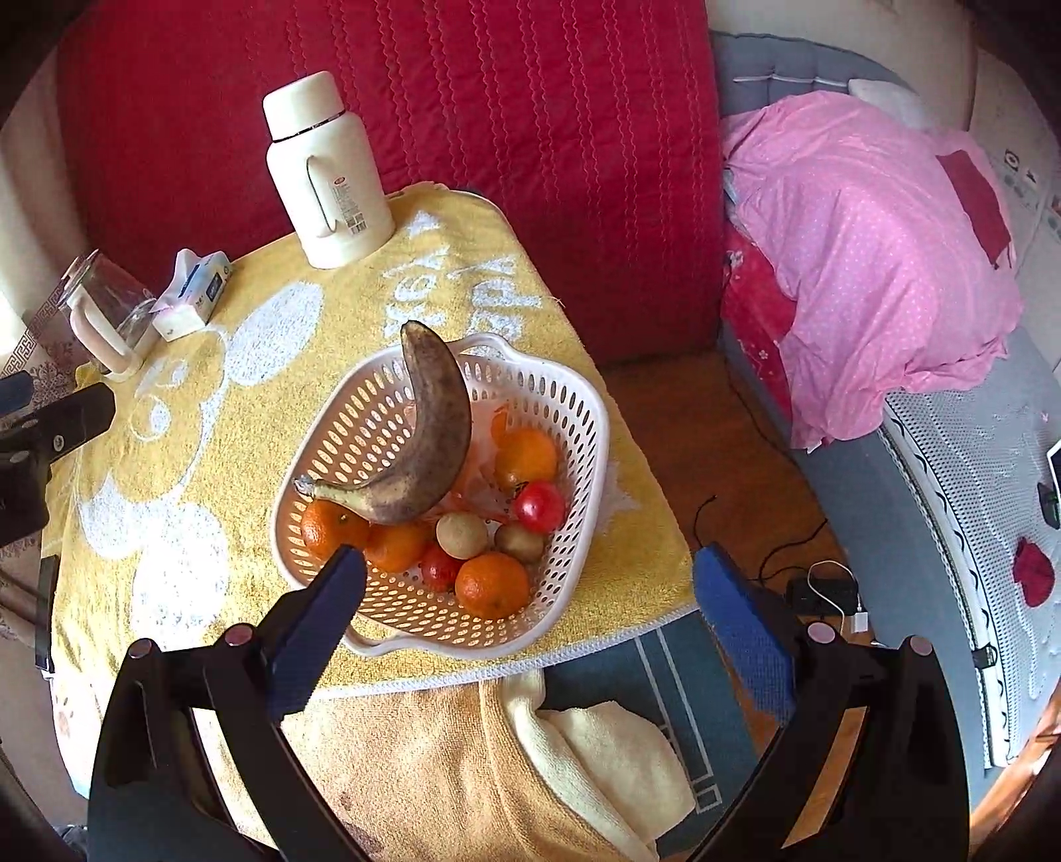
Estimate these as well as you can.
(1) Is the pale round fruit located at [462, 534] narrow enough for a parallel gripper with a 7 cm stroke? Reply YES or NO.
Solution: YES
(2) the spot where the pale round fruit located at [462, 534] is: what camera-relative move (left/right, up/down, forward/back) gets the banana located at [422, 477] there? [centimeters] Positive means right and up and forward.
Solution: [+1.8, -3.2, +1.3]
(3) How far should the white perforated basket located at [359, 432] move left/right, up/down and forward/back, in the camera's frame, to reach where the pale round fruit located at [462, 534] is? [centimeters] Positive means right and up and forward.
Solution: [+7.4, -5.5, -3.8]
